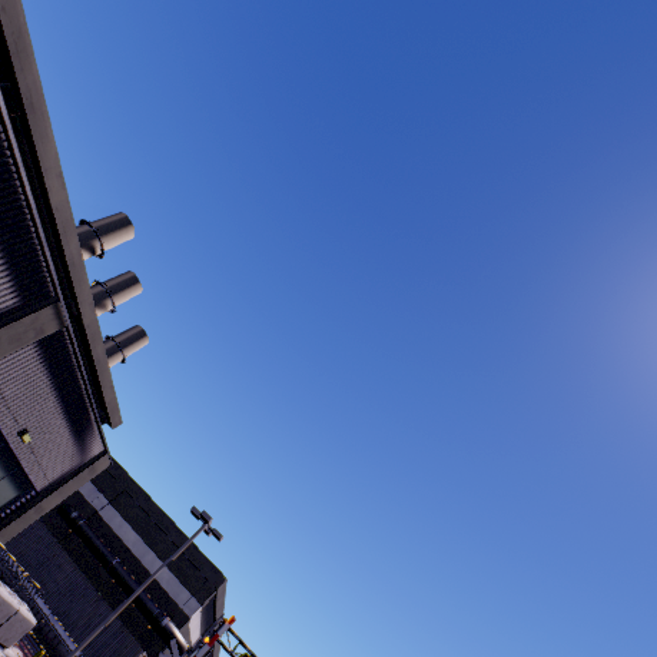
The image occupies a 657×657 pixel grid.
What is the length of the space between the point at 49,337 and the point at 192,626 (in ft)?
108

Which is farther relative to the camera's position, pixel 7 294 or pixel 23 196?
pixel 7 294

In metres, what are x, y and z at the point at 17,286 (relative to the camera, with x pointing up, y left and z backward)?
(1.00, 7.49, -10.61)

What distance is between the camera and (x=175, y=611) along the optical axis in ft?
107

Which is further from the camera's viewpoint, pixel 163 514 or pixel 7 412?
pixel 163 514

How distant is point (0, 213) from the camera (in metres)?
9.37

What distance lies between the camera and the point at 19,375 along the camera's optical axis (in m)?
12.1

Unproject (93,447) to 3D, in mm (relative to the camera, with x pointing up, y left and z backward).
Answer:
(-4369, 8804, -16629)

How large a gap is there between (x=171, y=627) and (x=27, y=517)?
2054 cm

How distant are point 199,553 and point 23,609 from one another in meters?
23.1

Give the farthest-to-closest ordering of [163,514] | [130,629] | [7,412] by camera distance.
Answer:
[163,514], [130,629], [7,412]

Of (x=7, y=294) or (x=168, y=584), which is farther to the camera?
(x=168, y=584)

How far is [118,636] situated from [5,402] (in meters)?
22.5

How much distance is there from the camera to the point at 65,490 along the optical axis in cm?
1634

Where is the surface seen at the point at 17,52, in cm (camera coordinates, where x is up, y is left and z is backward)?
(880, 1000, -1406)

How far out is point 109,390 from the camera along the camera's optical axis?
89.1 ft

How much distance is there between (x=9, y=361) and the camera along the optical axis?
1159cm

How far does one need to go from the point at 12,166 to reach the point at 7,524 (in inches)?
479

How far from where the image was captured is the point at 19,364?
11.9 meters

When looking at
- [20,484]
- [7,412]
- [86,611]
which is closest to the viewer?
[7,412]

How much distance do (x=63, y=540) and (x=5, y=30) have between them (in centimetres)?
3415

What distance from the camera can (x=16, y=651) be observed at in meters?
22.3

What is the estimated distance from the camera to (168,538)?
3575 centimetres
